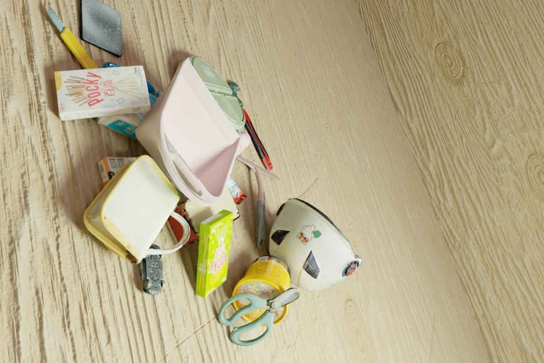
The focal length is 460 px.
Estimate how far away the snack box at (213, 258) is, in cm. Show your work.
Opposite edges: (216, 213), (210, 293)
Actual span ≈ 15.7 cm
Span in the image = √((216 - 210)² + (293 - 213)²) = 80 px
Depth = focal length × actual span / span in the image = 460 × 15.7 / 80 = 90.3 cm
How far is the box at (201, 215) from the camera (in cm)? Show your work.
Opposite edges: (172, 230), (234, 199)
Actual span ≈ 14.3 cm
Span in the image = √((234 - 172)² + (230 - 199)²) = 69 px
Depth = focal length × actual span / span in the image = 460 × 14.3 / 69 = 95.3 cm
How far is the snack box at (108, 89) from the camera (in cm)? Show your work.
Opposite edges: (56, 96), (147, 88)
Actual span ≈ 16.2 cm
Span in the image = √((147 - 56)² + (96 - 88)²) = 91 px
Depth = focal length × actual span / span in the image = 460 × 16.2 / 91 = 81.9 cm
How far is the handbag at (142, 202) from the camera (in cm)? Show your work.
Opposite edges: (116, 172), (176, 250)
Actual span ≈ 17.1 cm
Span in the image = √((176 - 116)² + (250 - 172)²) = 98 px
Depth = focal length × actual span / span in the image = 460 × 17.1 / 98 = 80.3 cm
